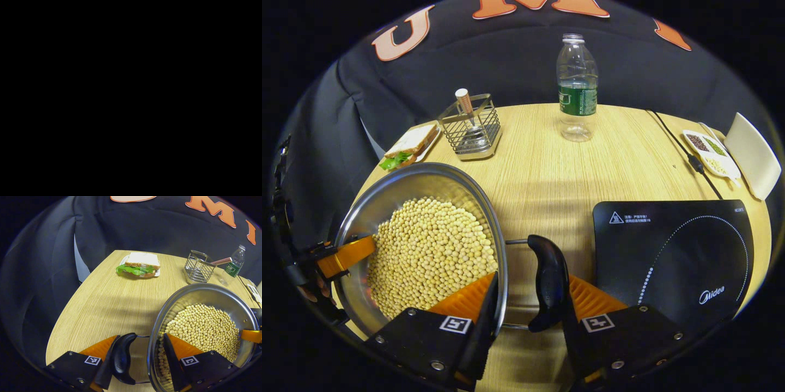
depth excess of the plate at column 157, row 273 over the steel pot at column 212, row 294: 146 millimeters
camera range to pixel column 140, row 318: 204 millimeters
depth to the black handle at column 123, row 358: 91 millimeters
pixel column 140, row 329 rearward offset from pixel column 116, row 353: 91 millimeters
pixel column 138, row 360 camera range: 138 millimeters
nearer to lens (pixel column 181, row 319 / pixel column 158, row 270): pixel column 181, row 319
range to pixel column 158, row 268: 284 millimeters
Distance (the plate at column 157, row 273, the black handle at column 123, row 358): 291 millimeters
